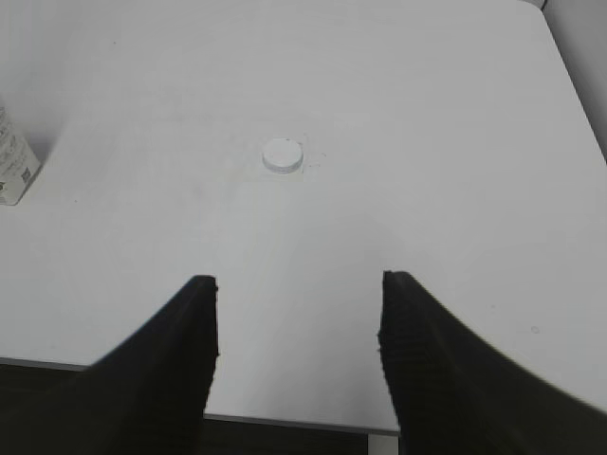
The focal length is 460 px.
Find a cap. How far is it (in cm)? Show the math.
Pixel: (282, 156)
Edges: (262, 156), (303, 156)
Span in pixels = 303 - 262 = 41 px
Real span ≈ 3.9 cm
Depth = focal length · real span / span in pixels = 460 · 3.9 / 41 = 43.8 cm
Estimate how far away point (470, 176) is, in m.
0.451
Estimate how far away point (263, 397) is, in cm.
31.8
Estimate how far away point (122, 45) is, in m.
0.537
